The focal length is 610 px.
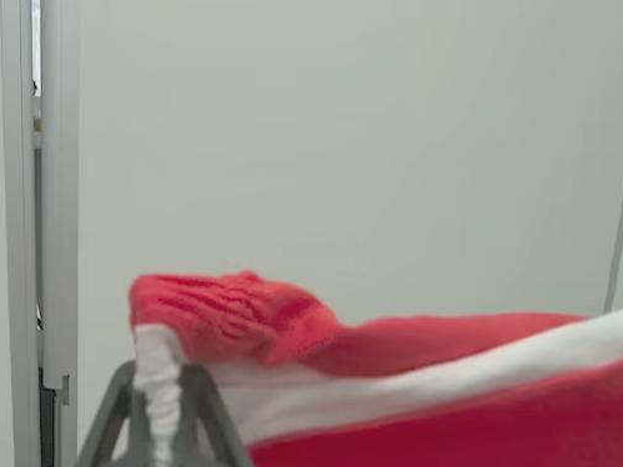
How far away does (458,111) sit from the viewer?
0.984m

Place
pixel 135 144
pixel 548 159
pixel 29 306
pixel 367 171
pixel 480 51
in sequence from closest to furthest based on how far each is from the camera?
1. pixel 29 306
2. pixel 135 144
3. pixel 367 171
4. pixel 480 51
5. pixel 548 159

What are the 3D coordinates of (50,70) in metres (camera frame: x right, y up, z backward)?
(-0.255, 0.163, -0.595)

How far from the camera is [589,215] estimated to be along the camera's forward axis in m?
1.256

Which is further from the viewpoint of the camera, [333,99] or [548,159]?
[548,159]

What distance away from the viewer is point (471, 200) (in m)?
1.029

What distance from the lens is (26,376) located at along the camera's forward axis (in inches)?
23.54

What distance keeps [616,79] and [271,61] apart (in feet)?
2.471

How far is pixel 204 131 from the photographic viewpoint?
2.323ft

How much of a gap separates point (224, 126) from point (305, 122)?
0.118 metres

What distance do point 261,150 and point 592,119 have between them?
2.326 feet

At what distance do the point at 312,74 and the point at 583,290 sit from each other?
0.768 m

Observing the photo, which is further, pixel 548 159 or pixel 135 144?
pixel 548 159

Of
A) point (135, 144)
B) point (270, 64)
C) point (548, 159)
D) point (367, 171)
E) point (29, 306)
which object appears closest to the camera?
point (29, 306)

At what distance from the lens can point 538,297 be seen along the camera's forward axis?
1180mm

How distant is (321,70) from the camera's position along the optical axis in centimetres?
80.9

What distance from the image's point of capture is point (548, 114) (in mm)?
1128

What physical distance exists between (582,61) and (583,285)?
40.3cm

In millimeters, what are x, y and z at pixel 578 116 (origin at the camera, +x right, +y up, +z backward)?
(440, 189, -1186)

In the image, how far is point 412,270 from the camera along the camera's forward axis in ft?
3.153

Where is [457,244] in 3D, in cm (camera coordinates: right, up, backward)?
(21.9, -2.1, -102.2)

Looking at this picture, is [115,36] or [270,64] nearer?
[115,36]

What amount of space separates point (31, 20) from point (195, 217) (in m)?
0.263
